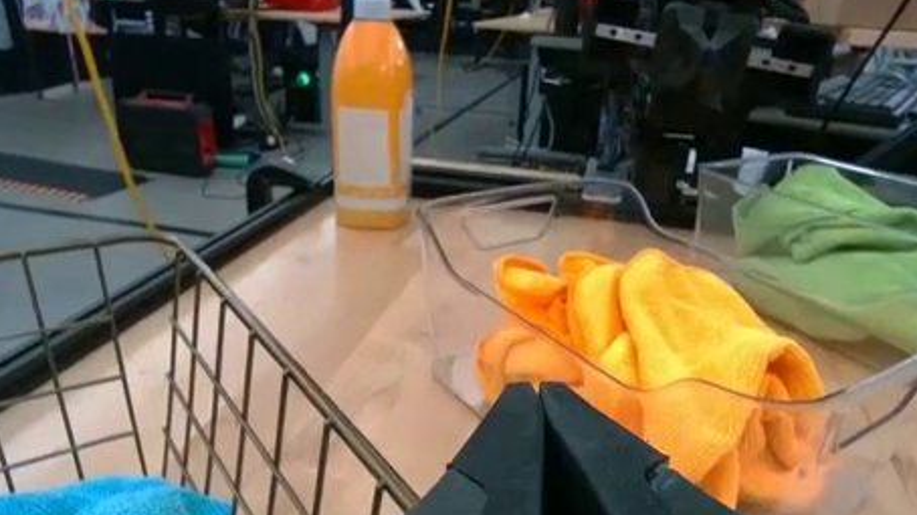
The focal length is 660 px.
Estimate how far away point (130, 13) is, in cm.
411.0
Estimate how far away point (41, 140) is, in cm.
453.2
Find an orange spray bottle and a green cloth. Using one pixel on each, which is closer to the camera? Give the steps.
Orange spray bottle: pixel (372, 106), depth ~ 61.3 cm
Green cloth: pixel (843, 247), depth ~ 49.6 cm
Depths: 49.6 < 61.3
Closer to the camera: green cloth
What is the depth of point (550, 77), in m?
1.33
